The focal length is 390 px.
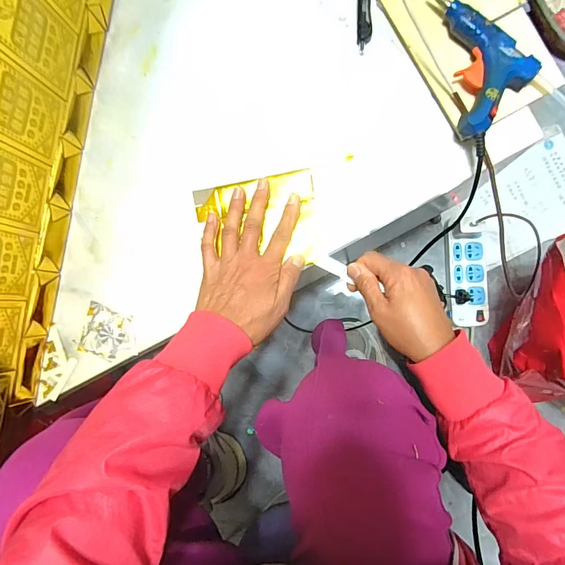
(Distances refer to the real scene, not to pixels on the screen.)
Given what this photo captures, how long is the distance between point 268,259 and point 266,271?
0.045ft

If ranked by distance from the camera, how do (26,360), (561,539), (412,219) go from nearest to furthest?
(561,539) < (26,360) < (412,219)

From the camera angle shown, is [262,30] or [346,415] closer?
[346,415]

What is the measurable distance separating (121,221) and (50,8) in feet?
0.611

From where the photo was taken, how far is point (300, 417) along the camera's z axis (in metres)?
0.296

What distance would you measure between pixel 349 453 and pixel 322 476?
0.090ft

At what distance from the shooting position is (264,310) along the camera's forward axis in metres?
0.363

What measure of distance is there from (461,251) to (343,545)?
1.868ft

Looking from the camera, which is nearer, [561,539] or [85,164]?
[561,539]

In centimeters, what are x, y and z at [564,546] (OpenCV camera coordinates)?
(20.9, 19.6, 26.6)

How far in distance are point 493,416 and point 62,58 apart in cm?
49.3

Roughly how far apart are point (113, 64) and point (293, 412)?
40.1 centimetres

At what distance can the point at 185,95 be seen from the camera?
43.6 cm

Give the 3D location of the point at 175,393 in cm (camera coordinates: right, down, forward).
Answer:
(-7.7, 8.3, 29.6)

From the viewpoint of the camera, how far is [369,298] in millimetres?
362

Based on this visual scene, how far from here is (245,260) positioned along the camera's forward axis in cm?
39.0

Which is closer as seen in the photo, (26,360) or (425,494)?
(425,494)

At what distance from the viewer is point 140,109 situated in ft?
1.432

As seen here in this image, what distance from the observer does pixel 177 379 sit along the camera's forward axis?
0.305 m

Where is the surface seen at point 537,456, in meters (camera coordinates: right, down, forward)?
(0.201, 0.137, 0.288)

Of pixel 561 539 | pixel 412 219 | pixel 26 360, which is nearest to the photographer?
pixel 561 539

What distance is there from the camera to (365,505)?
0.278 metres

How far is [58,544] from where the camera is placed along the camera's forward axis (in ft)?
0.801
